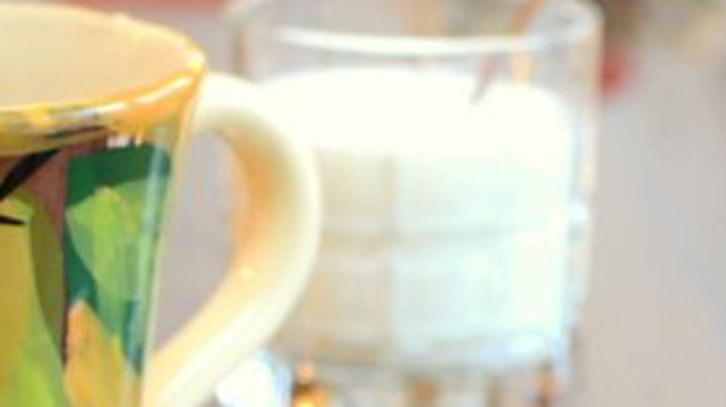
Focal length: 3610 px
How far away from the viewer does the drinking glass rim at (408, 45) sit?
27.7 inches

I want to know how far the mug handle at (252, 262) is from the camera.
24.3 inches

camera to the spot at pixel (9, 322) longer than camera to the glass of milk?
no

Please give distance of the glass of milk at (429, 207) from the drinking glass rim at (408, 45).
1.3 inches

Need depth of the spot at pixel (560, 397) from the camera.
28.8 inches

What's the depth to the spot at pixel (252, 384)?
28.7 inches

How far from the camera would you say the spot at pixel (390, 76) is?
27.9 inches

